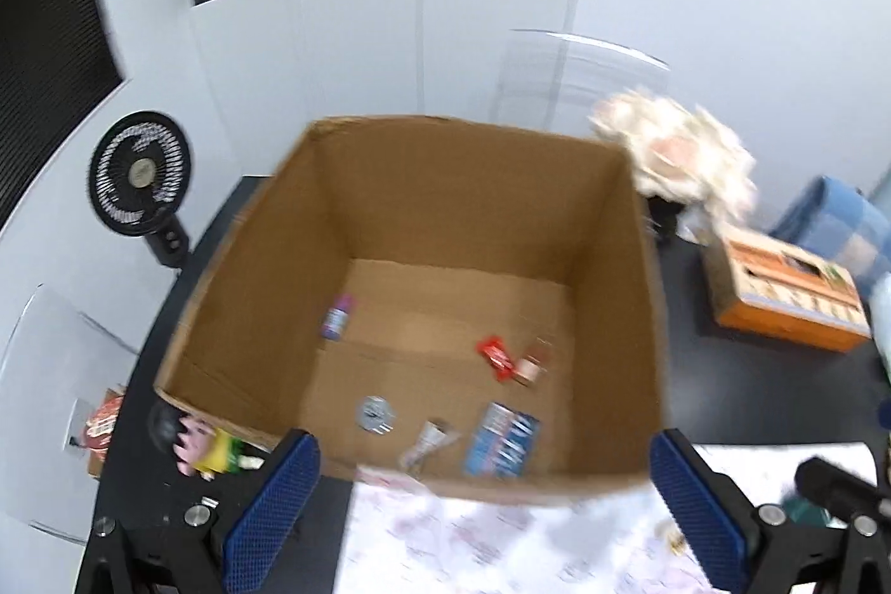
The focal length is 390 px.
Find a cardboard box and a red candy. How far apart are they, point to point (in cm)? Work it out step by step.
Cardboard box: at (456, 235), depth ≈ 42.2 cm
Red candy: at (492, 349), depth ≈ 40.9 cm
Difference in the image plane ≈ 13.0 cm
Depth difference = 42.2 - 40.9 = 1.3 cm
Distance = √(difference in the image plane² + depth difference²) = √(13.0² + 1.3²) = 13.1 cm
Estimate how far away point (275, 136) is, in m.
1.245
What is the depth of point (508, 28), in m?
0.876
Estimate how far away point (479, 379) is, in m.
0.408
